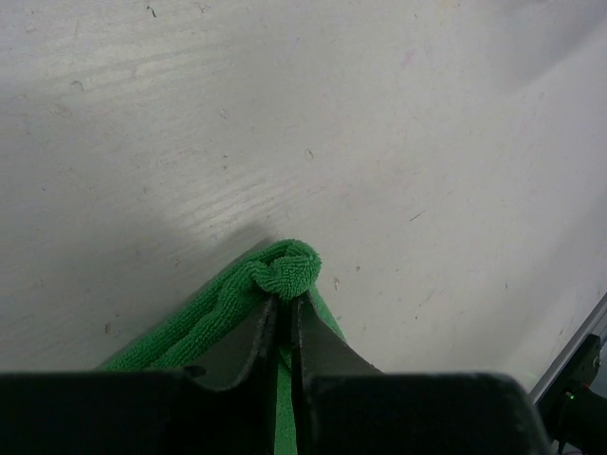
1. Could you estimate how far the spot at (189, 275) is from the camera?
Approximately 0.139 m.
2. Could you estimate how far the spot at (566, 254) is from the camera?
Approximately 0.362 m.
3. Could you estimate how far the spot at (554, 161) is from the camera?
Approximately 0.302 m.
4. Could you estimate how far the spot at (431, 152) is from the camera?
Approximately 0.206 m.
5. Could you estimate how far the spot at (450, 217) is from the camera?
Approximately 0.231 m.
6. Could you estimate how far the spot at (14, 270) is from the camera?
Approximately 0.107 m.
